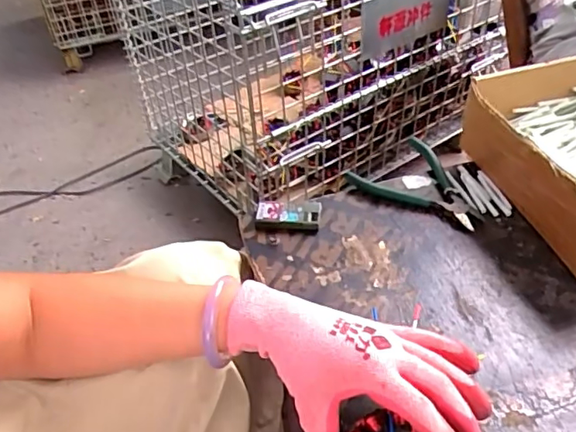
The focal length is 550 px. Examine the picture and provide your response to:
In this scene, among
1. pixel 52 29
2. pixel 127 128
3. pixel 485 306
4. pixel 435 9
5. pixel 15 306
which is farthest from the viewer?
pixel 52 29

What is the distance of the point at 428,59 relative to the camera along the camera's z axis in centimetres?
124.0

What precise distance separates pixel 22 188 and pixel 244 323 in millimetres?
1467

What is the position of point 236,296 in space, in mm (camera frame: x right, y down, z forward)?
(-37, 58, 397)

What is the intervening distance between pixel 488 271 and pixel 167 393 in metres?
0.309

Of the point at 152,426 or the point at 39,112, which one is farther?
the point at 39,112

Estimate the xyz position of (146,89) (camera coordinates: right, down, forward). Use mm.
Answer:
(-376, -336, 1451)

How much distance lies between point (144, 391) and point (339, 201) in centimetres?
27.8

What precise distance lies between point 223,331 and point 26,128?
1.655 meters

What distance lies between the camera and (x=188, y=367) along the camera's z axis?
447 millimetres

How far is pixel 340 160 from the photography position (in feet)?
4.109

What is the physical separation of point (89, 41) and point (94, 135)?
0.476 metres

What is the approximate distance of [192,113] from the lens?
4.647ft

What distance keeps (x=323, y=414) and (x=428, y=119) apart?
1.116 metres

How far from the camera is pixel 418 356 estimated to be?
37.6 centimetres

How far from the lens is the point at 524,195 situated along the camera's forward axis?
1.812ft

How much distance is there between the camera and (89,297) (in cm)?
41.2

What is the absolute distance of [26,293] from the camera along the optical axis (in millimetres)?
411

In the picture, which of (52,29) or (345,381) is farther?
(52,29)

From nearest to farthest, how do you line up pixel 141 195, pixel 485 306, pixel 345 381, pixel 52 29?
1. pixel 345 381
2. pixel 485 306
3. pixel 141 195
4. pixel 52 29

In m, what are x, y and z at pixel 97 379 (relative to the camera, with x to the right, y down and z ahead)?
(-0.151, 0.130, 0.433)

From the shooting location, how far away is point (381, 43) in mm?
1119

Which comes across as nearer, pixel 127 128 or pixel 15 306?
pixel 15 306
